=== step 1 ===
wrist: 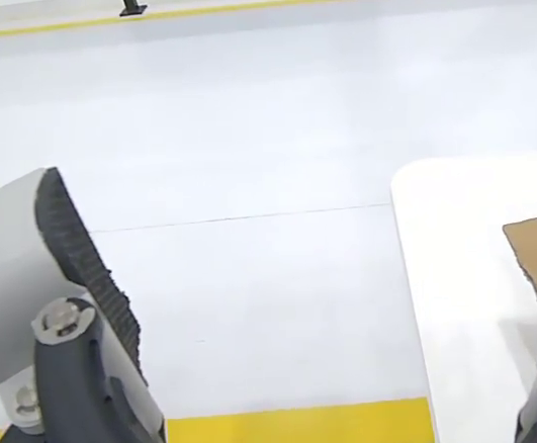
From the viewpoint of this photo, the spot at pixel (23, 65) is 2.3 meters away.
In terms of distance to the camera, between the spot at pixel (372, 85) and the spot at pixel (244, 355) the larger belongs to the spot at pixel (372, 85).
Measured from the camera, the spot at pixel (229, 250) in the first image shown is 1.4 meters away.
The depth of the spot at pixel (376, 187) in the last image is 1.4 meters.
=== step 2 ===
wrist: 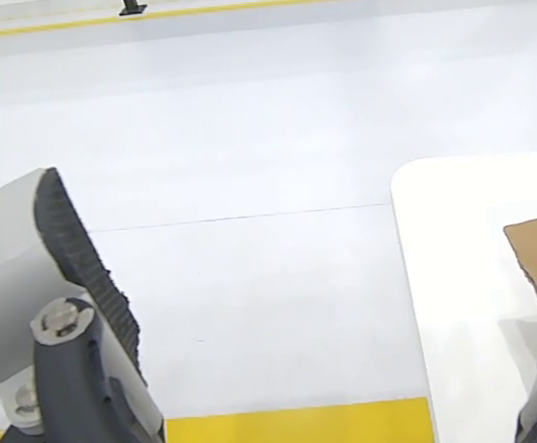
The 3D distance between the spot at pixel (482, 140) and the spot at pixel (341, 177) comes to 0.5 meters.
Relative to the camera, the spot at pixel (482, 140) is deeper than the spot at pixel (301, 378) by 0.4 meters.
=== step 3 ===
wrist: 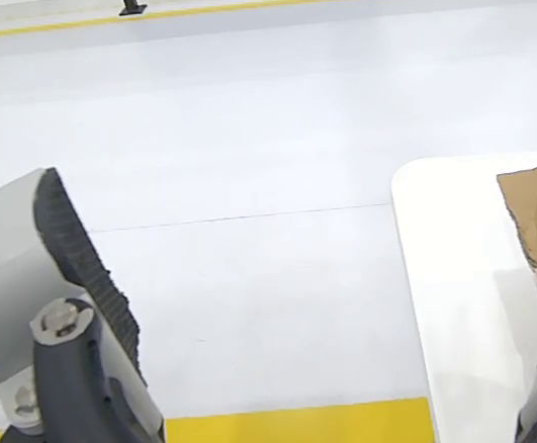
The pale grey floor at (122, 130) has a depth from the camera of 1.8 meters.
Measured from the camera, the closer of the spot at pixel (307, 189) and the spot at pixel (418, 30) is the spot at pixel (307, 189).
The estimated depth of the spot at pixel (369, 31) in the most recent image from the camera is 2.2 meters.
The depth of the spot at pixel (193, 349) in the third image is 1.2 meters.
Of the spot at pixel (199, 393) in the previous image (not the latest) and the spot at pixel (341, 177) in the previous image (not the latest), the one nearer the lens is the spot at pixel (199, 393) in the previous image (not the latest).
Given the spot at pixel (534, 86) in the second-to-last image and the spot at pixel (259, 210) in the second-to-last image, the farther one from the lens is the spot at pixel (534, 86) in the second-to-last image.
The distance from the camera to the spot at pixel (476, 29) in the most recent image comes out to 2.1 meters.
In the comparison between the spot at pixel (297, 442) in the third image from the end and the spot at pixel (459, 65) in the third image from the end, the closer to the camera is the spot at pixel (297, 442) in the third image from the end.
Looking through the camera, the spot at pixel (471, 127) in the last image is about 1.6 meters away.
